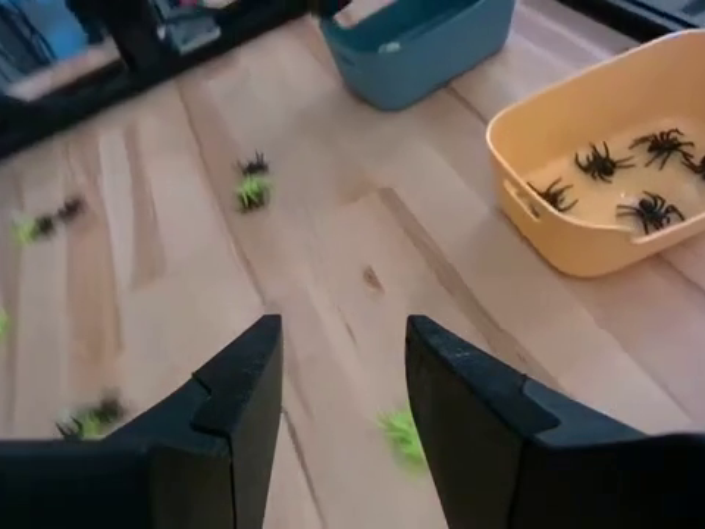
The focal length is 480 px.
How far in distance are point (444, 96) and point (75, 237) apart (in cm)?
33.8

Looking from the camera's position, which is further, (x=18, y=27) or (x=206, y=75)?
(x=18, y=27)

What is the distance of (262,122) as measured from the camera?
1.427ft

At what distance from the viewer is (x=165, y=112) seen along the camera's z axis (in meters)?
0.48

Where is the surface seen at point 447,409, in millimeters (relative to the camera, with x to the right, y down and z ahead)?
(16, 25, 85)

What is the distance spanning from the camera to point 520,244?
302mm

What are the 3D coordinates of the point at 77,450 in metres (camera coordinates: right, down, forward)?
(-0.020, 0.014, 0.033)

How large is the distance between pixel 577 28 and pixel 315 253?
29.8 centimetres

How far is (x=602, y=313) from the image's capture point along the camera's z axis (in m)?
0.27

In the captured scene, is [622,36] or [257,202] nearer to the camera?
[257,202]

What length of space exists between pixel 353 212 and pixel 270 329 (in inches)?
10.12

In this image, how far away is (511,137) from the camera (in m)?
0.30

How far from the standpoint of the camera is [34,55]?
1.51m

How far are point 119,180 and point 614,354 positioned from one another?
0.41m

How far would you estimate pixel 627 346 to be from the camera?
0.836 feet

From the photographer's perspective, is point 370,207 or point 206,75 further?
point 206,75

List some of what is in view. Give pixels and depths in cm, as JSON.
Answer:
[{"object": "orange tray", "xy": [619, 162], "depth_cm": 31.6}, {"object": "yellow-green spider", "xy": [401, 435], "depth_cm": 24.7}]

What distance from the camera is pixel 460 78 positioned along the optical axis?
16.07 inches
